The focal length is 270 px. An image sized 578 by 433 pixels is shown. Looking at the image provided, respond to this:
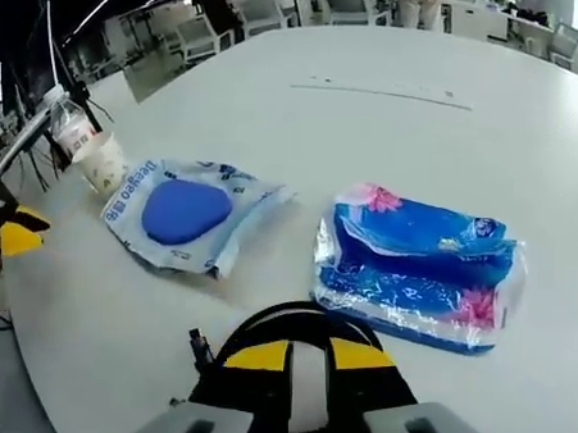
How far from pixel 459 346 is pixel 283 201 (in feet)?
0.56

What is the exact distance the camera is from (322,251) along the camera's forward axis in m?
0.17

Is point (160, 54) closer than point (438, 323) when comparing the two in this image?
No

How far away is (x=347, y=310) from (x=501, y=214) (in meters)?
0.16

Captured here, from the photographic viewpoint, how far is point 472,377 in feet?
0.37

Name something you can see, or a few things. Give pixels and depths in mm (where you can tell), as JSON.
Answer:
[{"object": "blue packet", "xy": [186, 215], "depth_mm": 239}, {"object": "cable coil", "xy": [289, 311]}, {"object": "tissue pack", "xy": [417, 267], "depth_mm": 154}]

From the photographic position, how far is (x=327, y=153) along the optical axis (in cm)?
27.5

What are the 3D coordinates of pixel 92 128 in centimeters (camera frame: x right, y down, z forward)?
(-27.6, -12.3, 29.2)

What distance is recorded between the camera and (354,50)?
0.53 m

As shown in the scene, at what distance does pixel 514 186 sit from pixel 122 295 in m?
0.38

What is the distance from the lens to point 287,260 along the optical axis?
19.9 cm

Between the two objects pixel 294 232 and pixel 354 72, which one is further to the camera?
pixel 354 72

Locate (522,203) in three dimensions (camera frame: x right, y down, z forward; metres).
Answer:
(0.213, -0.013, 0.181)

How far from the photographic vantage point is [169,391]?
14.4 centimetres

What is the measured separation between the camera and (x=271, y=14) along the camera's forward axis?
2332 millimetres

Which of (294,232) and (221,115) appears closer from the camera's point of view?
(294,232)

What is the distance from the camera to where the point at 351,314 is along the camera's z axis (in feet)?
0.51

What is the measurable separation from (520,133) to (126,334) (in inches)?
19.01
